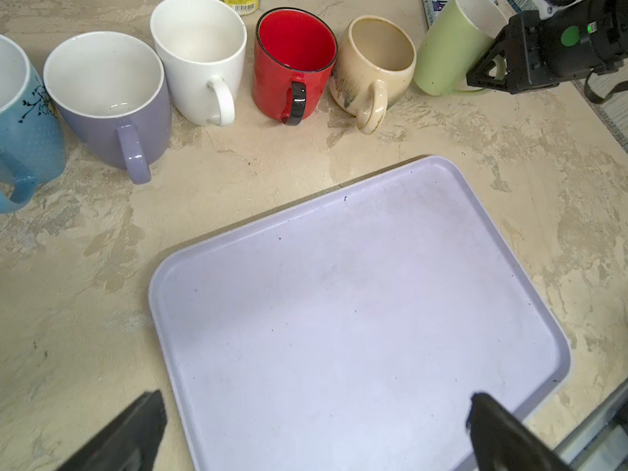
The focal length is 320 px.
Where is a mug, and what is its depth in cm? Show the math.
Pixel: (453, 43)
Endpoints: (426, 34), (485, 51)
Apparent size = √((485 - 426)² + (51 - 34)²) = 61 px
Physical size ≈ 7.2 cm
Distance from the camera = focal length · physical size / apparent size = 320 · 7.2 / 61 = 37.8 cm
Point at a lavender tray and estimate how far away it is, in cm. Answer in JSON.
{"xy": [372, 316], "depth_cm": 32.3}
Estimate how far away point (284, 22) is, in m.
0.362
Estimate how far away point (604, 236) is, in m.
0.462
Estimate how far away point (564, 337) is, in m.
0.357
